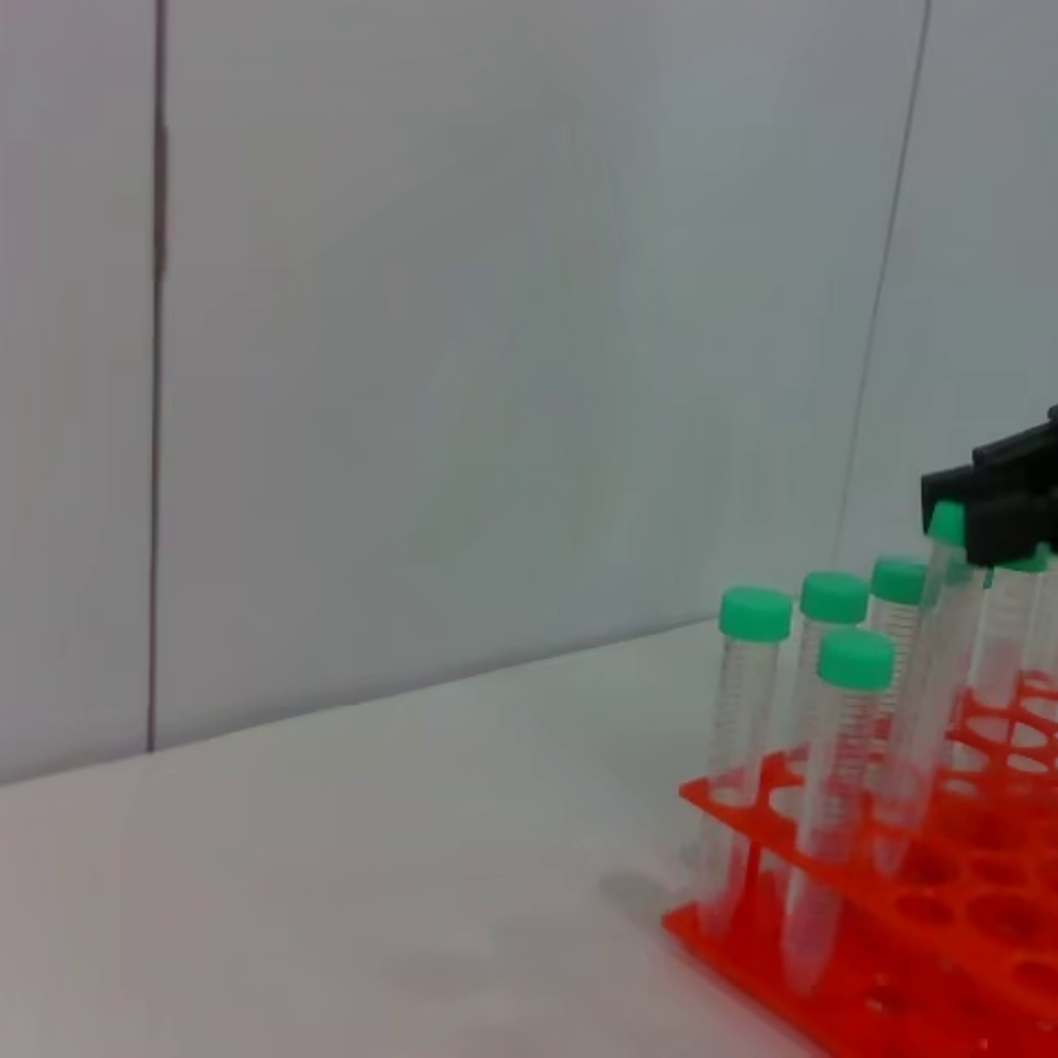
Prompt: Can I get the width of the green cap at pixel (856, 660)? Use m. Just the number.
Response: 0.019

